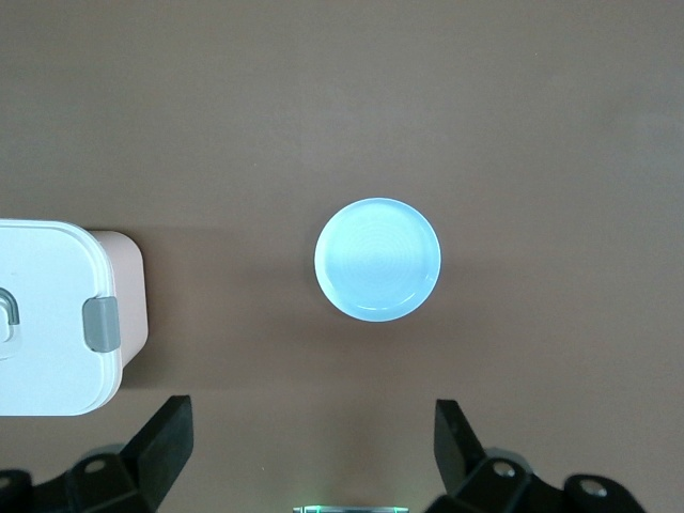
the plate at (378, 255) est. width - 18.3cm
